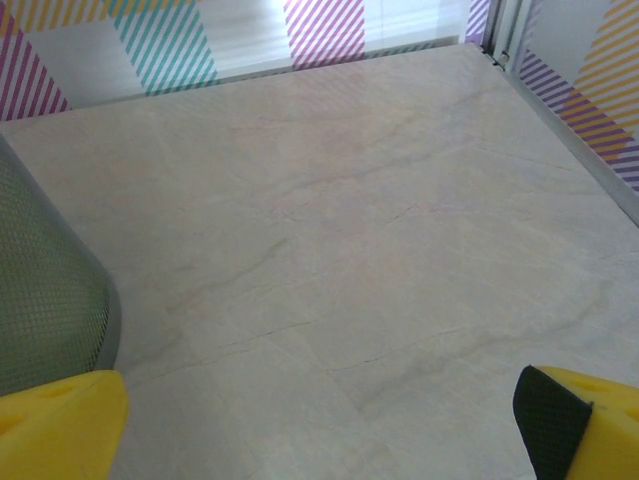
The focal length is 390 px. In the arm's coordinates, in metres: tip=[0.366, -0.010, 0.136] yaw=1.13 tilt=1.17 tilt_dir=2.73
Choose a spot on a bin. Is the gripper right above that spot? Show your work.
Bin: at (45, 290)
Where the gripper would land: below the image
Offset right in the image ~ -0.141 m
Offset up in the image ~ 0.075 m
Image right, in the arm's axes = (cos(yaw), sin(yaw)) = (cos(1.13), sin(1.13)) = (0.427, 0.904)
Image up, in the arm's axes = (-sin(yaw), cos(yaw)) = (-0.904, 0.427)
Move = offset right * image right + offset up * image up = -0.141 * (0.427, 0.904) + 0.075 * (-0.904, 0.427) = (-0.128, -0.095) m
New position = tip + move = (0.366, -0.010) + (-0.128, -0.095) = (0.238, -0.105) m
Distance to move = sqrt((-0.128)**2 + (-0.095)**2) = 0.159 m
Lined up (within 0.02 m)? 0.159 >= 0.02, so no
